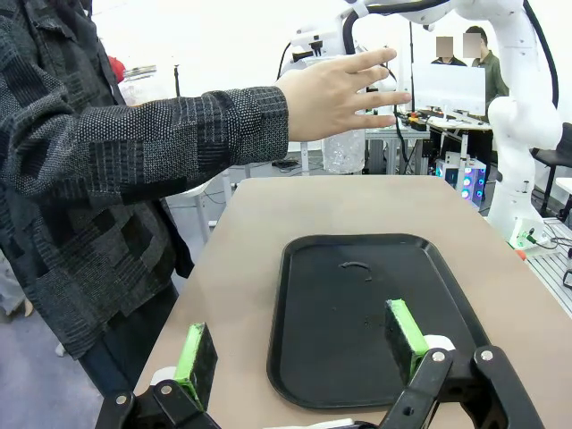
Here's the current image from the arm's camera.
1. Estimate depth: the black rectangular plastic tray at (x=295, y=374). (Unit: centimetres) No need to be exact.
~33 cm
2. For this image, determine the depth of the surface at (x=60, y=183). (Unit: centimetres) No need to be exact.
~25 cm
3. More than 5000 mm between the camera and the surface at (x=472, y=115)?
Nope
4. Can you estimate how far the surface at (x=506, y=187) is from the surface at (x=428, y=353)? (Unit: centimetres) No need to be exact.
~81 cm
